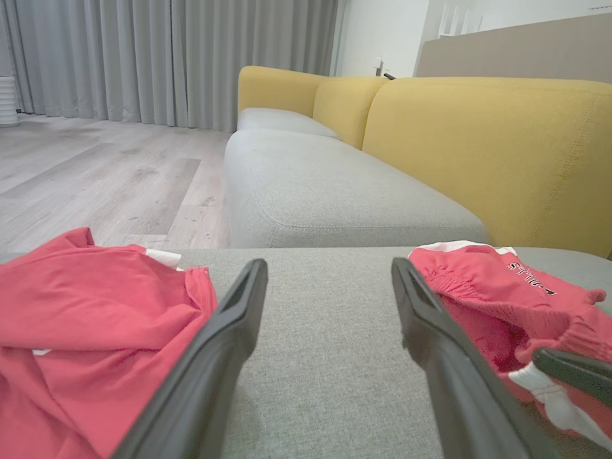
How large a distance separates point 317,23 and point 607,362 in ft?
12.310

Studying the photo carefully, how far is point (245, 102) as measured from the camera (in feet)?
8.742

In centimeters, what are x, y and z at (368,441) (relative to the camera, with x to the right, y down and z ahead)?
(3.6, 12.3, 17.1)

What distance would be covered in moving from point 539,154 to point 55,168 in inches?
83.04

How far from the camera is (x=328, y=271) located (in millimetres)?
348

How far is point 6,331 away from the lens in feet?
0.571

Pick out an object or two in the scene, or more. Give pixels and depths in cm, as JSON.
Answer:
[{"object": "floor", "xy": [79, 178], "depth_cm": 160.3}]

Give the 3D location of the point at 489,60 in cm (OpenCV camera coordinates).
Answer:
(72.7, -67.4, 119.6)

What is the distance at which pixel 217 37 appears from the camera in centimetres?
309.5

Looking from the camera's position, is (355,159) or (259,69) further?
(259,69)

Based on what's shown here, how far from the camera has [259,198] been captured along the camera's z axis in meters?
0.676

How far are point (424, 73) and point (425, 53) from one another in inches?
4.06

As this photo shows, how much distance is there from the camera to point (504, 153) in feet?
2.412

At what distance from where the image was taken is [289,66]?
3.311m

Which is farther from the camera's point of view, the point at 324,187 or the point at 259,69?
the point at 259,69

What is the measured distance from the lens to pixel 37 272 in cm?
20.2

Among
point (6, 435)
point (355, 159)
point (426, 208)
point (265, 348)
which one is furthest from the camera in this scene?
point (355, 159)

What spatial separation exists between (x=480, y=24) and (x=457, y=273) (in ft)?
6.290
